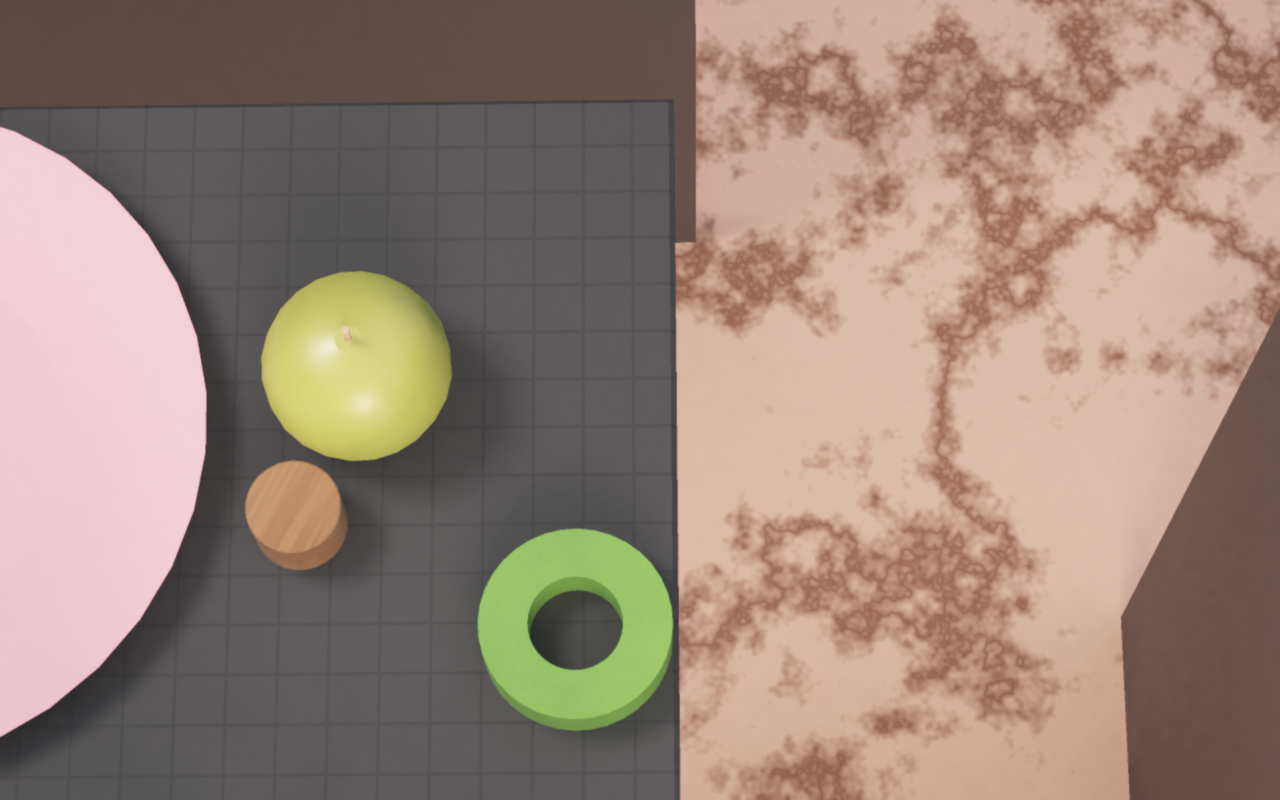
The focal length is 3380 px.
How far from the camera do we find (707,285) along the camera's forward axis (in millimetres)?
2074

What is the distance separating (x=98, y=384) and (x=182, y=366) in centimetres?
3.1

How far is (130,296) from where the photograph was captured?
1.17 m

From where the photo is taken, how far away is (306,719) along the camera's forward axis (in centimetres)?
113.6

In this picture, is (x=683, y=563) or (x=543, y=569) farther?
(x=683, y=563)

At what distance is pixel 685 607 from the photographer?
2.01 meters

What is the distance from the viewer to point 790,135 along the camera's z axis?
2.10 m

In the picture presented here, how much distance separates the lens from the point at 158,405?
1154mm

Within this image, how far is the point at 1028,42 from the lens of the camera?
6.947 feet

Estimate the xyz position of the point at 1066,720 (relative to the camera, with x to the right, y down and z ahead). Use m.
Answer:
(0.251, 0.189, 1.990)

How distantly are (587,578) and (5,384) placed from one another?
0.706 ft

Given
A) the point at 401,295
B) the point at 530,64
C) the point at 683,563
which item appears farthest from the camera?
the point at 683,563

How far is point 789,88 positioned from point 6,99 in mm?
511

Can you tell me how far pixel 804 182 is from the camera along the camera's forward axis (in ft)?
6.87

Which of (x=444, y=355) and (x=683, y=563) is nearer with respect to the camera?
(x=444, y=355)

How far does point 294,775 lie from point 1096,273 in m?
1.04

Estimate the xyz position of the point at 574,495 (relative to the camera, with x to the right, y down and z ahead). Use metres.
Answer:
(-0.022, 0.033, 1.157)
